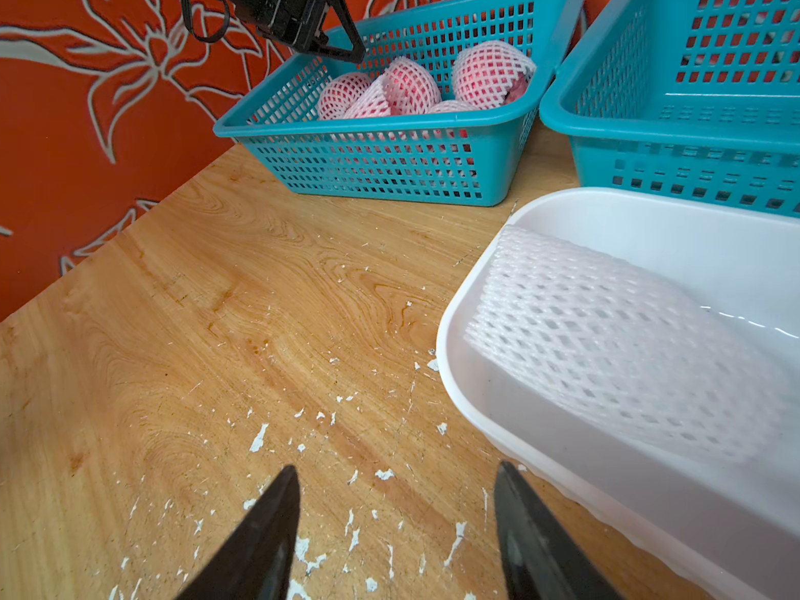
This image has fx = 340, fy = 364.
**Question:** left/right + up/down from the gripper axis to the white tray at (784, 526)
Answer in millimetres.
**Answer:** 171 to the right, 69 down

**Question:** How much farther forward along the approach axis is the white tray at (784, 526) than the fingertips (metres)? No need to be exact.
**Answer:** 0.03

